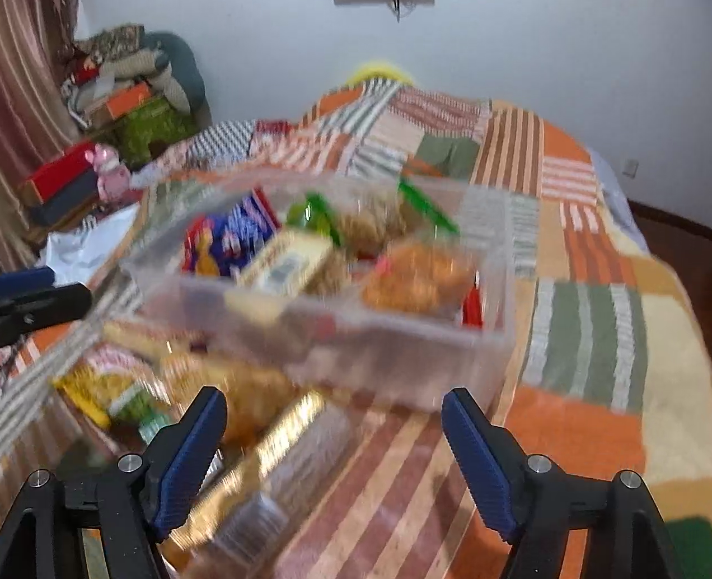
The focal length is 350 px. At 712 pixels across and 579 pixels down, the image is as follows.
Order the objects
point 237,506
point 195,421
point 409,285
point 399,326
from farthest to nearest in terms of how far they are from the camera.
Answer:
point 409,285, point 399,326, point 237,506, point 195,421

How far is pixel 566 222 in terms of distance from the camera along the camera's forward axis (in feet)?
1.353

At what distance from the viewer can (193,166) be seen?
3.123 feet

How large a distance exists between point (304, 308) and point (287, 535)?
111 millimetres

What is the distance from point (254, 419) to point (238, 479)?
0.035m

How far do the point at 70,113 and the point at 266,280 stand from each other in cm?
187.4

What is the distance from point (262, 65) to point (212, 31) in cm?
33.3

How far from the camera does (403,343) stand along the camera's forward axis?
0.157 meters

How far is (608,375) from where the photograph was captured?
0.610ft

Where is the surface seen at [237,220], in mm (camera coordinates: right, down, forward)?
(-94, -56, 262)

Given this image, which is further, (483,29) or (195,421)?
(483,29)

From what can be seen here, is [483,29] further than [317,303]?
Yes

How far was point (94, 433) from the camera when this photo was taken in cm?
17.2

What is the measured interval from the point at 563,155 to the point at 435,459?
58.8cm

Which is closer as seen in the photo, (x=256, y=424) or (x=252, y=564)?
(x=252, y=564)

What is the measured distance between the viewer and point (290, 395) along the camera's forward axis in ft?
0.612

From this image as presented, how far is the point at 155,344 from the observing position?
0.194 meters

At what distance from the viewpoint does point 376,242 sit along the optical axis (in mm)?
246

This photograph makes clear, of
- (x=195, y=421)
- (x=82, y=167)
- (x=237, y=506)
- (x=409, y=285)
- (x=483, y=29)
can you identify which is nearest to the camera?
(x=195, y=421)

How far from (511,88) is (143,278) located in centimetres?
156.3

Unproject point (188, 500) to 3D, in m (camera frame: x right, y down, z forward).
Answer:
(-0.042, 0.053, 0.068)

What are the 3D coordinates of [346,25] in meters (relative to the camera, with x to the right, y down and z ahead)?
(-0.017, -1.126, 1.160)

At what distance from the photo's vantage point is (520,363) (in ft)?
0.680
